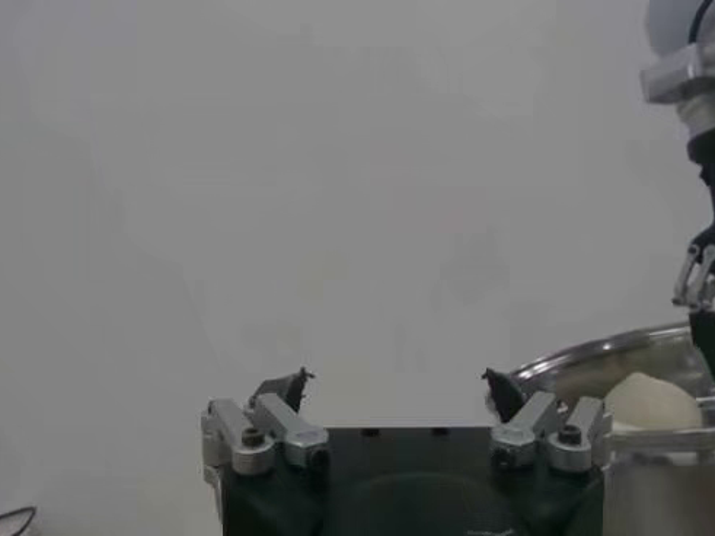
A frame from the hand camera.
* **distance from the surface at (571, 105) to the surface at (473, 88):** 13.8 centimeters
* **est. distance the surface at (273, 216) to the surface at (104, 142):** 24.8 centimeters
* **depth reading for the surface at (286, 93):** 65.4 centimeters
